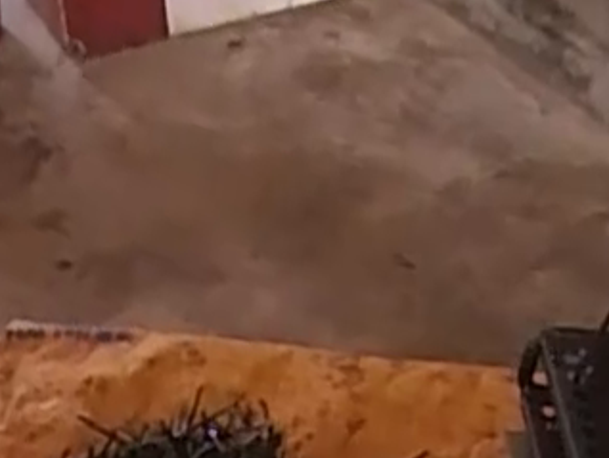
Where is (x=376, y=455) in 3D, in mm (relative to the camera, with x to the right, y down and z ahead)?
(66, 207, 1062)

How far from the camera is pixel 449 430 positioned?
3.481 ft

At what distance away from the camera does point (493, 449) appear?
1.02 m

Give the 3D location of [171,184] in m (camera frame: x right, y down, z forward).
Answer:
(-0.169, -0.057, 1.486)

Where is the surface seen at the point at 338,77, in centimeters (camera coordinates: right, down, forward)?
(4.9, -22.3, 169.5)

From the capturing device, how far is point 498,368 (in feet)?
3.48

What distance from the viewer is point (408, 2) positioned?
6.077 feet

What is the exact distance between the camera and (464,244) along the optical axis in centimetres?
129.1

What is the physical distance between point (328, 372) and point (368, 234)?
23.8 cm

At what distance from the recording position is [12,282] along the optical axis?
4.424 feet

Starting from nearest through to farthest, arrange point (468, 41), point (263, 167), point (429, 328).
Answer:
point (429, 328)
point (263, 167)
point (468, 41)

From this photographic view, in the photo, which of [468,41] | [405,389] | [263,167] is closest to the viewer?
[405,389]

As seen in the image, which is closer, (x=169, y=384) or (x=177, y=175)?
(x=169, y=384)

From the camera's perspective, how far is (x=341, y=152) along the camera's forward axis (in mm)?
1498

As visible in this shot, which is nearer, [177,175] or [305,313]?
[305,313]

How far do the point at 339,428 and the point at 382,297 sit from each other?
22.7 cm

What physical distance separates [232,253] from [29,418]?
13.84 inches

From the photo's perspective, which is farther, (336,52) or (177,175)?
(336,52)

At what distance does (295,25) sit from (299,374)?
2.518 ft

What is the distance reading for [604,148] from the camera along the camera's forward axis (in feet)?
4.69

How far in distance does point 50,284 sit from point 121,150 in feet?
0.95

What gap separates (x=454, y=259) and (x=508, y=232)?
0.12 meters

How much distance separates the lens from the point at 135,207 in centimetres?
151.5
